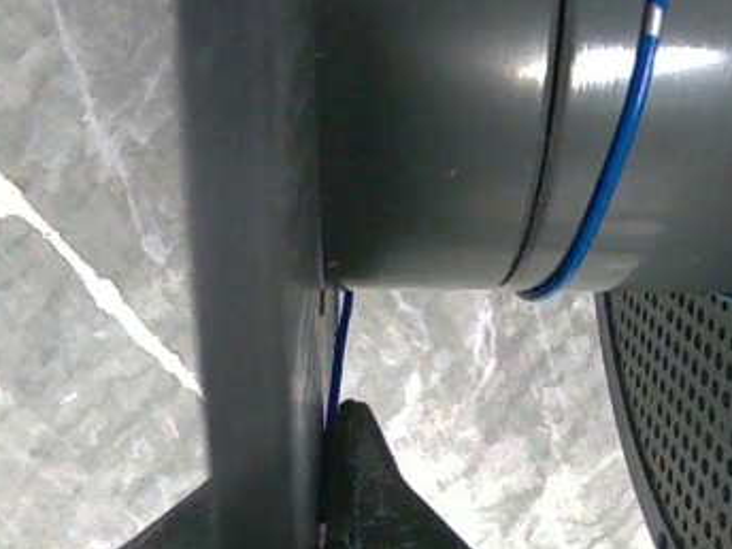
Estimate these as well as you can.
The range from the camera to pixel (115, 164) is 8.7 inches.
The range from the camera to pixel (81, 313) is 8.9 inches.
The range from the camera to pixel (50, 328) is 8.8 inches.
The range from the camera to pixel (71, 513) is 9.2 inches.
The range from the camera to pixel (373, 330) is 9.3 inches.
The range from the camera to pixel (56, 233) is 8.7 inches.
